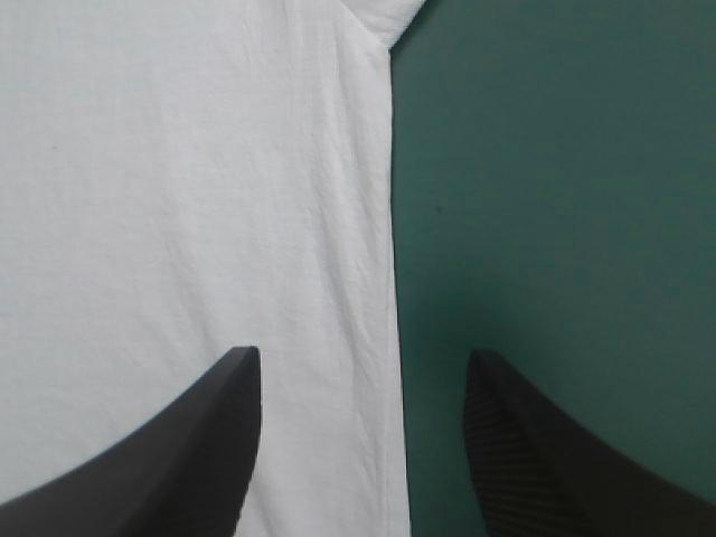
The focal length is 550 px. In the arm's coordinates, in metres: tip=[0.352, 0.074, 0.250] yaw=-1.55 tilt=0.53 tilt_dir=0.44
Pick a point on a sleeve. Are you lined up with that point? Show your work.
Sleeve: at (386, 17)
Going straight down, the gripper lands at: (433, 342)
Offset right in the image ~ -0.025 m
Offset up in the image ~ 0.177 m
Image right, in the arm's axes = (cos(yaw), sin(yaw)) = (cos(-1.55), sin(-1.55)) = (0.021, -1.000)
Image up, in the arm's axes = (-sin(yaw), cos(yaw)) = (1.000, 0.021)
Move = offset right * image right + offset up * image up = -0.025 * (0.021, -1.000) + 0.177 * (1.000, 0.021) = (0.176, 0.029) m
New position = tip + move = (0.352, 0.074) + (0.176, 0.029) = (0.528, 0.103) m
Length of the move = sqrt(0.176**2 + 0.029**2) = 0.178 m
Lined up (within 0.02 m)? 0.178 >= 0.02, so no
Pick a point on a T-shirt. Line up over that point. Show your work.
T-shirt: at (195, 145)
Going straight down, the gripper lands at: (433, 342)
Offset right in the image ~ -0.134 m
Offset up in the image ~ 0.107 m
Image right, in the arm's axes = (cos(yaw), sin(yaw)) = (cos(-1.55), sin(-1.55)) = (0.021, -1.000)
Image up, in the arm's axes = (-sin(yaw), cos(yaw)) = (1.000, 0.021)
Move = offset right * image right + offset up * image up = -0.134 * (0.021, -1.000) + 0.107 * (1.000, 0.021) = (0.104, 0.136) m
New position = tip + move = (0.352, 0.074) + (0.104, 0.136) = (0.456, 0.210) m
Length of the move = sqrt(0.104**2 + 0.136**2) = 0.171 m
Lined up to begin with (within 0.02 m)? 0.171 >= 0.02, so no
